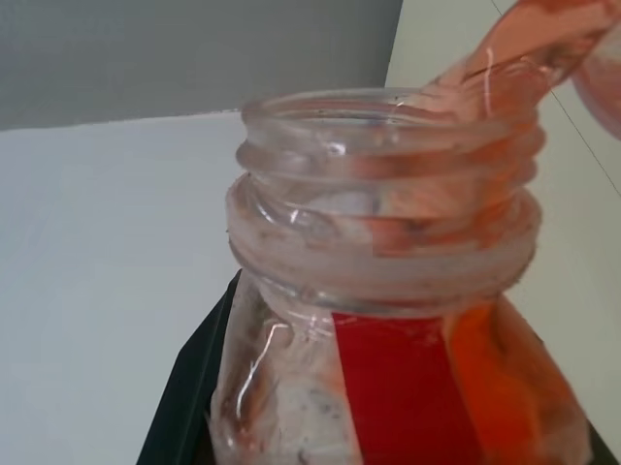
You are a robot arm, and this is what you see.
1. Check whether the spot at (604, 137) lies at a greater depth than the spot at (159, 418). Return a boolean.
true
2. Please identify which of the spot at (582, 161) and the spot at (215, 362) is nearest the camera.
the spot at (215, 362)
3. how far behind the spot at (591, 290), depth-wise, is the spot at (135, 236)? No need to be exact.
36 cm
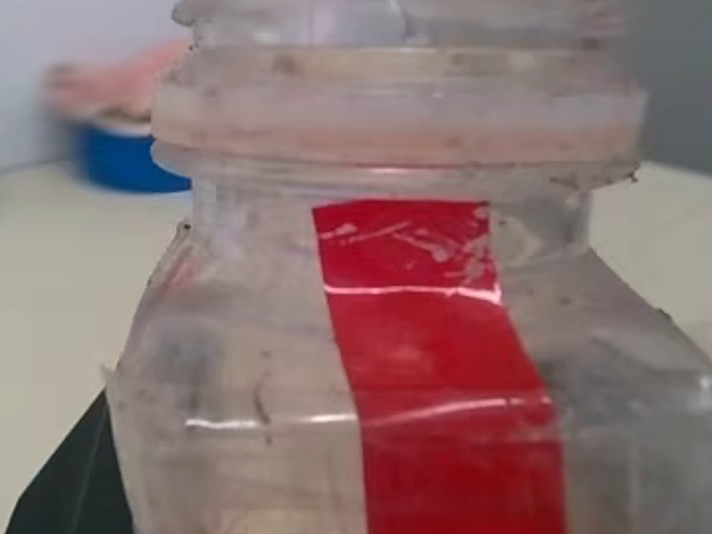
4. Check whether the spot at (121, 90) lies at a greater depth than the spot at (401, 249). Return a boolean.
true
